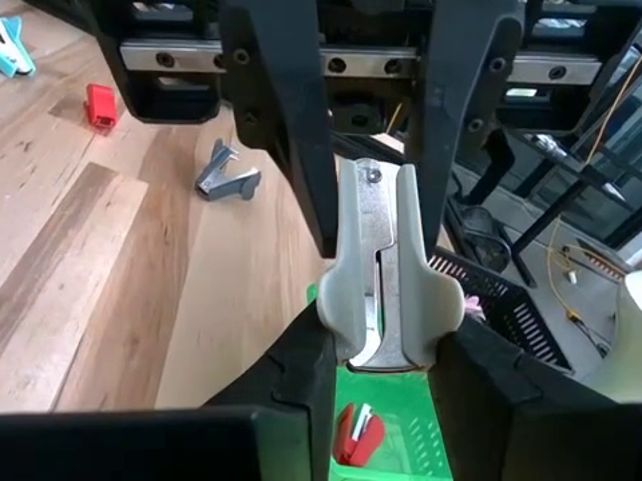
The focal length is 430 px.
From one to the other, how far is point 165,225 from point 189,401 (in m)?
0.14

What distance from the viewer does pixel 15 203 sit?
272mm

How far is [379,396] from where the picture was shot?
300 millimetres

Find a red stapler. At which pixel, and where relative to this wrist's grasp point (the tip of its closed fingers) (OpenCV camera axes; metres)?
[356,430], offset (0.004, 0.091, 0.141)

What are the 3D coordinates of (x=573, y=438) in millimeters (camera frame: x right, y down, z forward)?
(27, 21, 45)

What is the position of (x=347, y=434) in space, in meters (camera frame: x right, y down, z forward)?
(0.015, 0.111, 0.245)

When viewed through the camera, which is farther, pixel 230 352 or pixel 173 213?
pixel 173 213

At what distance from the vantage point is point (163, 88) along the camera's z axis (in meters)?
0.17

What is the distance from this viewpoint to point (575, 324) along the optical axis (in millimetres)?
2949

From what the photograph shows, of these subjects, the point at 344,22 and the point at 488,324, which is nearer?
the point at 344,22

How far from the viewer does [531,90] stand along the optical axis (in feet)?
0.53

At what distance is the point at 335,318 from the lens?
0.289 ft

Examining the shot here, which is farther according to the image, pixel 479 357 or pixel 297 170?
pixel 297 170

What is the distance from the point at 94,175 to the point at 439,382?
12.33 inches

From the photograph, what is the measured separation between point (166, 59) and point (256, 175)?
243mm

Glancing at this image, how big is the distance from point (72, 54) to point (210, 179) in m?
0.21

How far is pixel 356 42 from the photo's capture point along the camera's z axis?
0.14 meters

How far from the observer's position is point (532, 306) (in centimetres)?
42.4
